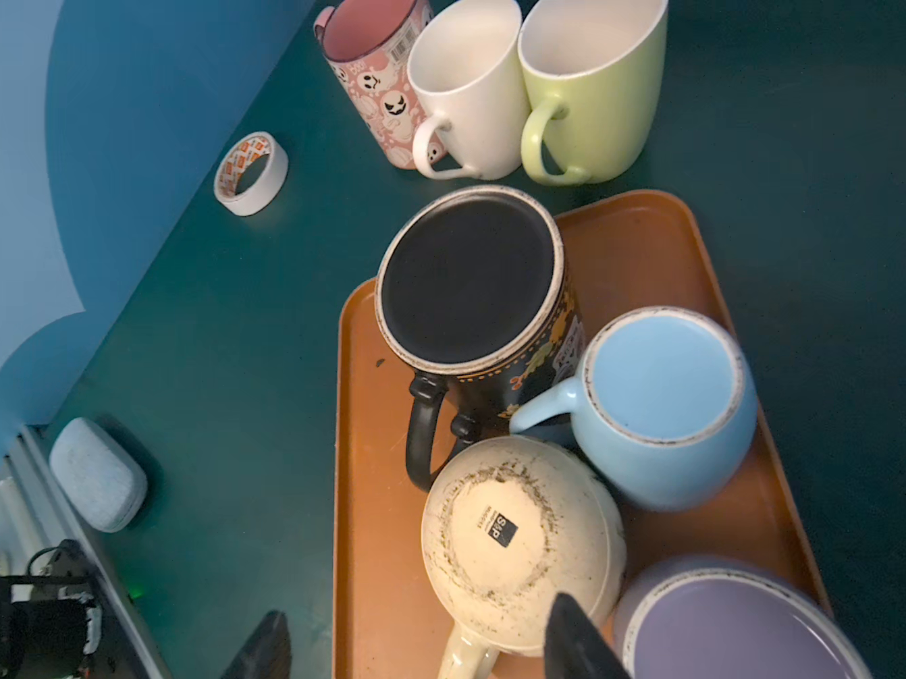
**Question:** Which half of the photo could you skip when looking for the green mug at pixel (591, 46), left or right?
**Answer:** Left

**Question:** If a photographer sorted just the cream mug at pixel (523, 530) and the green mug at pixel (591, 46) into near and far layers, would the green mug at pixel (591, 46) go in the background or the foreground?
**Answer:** The background

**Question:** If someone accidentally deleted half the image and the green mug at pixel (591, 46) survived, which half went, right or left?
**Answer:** Left

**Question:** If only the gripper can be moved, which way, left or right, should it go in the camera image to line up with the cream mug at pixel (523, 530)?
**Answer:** Right

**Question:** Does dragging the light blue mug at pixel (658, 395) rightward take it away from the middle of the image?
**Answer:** Yes

